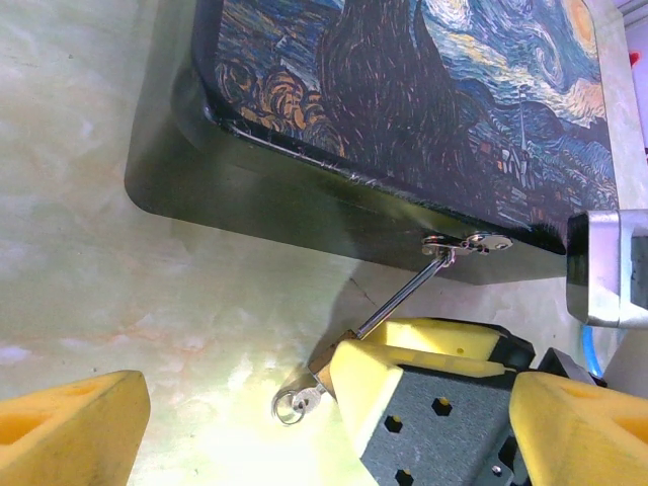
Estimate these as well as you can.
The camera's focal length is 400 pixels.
(1) From this vantage point, how far off is point 314,198? Use cm. Just the number.
Solution: 13
(2) Where along the depth axis is the small key at 310,400, counting from the camera? Use cm. Just the number.
Solution: 18
(3) Depth reading at point 140,383? Use cm. Just the number.
Solution: 9
(4) I want to know how far point 89,137 is from the camera. Use cm. Just the number.
Solution: 15
(5) What is the distance between the camera and point 580,411? Use cm. Just the number.
Solution: 7
(6) What's the length of the vector from the small key at 310,400 to point 580,411? Use cm. Just the number.
Solution: 13
(7) Which is more close to camera, point 308,278 or point 557,412?
Solution: point 557,412
(8) Measure how far point 89,137 and point 360,284 are from each other. Use cm. Just the number.
Solution: 14
